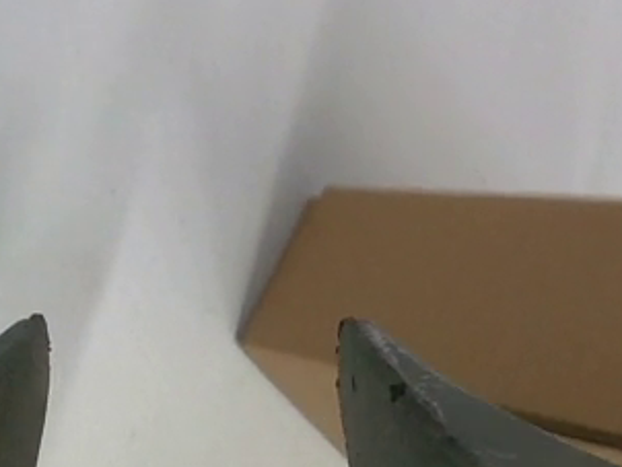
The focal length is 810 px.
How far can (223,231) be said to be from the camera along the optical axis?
23.6 centimetres

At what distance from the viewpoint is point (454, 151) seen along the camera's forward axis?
348 millimetres

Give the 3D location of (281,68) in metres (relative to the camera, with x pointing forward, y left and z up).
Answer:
(0.255, 0.010, 0.052)

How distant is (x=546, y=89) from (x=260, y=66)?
0.223 metres

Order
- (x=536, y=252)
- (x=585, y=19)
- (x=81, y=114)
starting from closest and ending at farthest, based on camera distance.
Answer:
(x=81, y=114)
(x=536, y=252)
(x=585, y=19)

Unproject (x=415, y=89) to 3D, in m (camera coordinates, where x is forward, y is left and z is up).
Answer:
(0.322, -0.039, 0.056)

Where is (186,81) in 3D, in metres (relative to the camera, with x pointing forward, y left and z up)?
(0.221, 0.035, 0.042)

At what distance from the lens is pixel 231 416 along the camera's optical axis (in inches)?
9.46

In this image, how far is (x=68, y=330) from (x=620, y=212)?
0.142 meters

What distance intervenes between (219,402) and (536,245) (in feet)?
0.323

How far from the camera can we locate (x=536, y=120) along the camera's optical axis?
41.6cm

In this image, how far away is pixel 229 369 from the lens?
9.41 inches

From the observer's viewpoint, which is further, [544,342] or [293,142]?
[293,142]

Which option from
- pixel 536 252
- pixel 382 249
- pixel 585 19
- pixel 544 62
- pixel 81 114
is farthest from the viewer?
pixel 585 19

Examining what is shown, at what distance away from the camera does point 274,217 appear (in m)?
0.254

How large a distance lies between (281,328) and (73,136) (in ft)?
0.282

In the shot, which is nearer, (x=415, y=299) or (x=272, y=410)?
(x=415, y=299)

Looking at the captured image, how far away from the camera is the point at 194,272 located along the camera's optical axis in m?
0.226

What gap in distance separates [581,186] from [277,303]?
277 mm

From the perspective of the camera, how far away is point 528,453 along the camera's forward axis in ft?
0.290

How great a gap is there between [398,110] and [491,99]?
0.263 feet

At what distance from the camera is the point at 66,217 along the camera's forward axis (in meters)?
0.190

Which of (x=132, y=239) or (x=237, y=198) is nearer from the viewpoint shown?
(x=132, y=239)
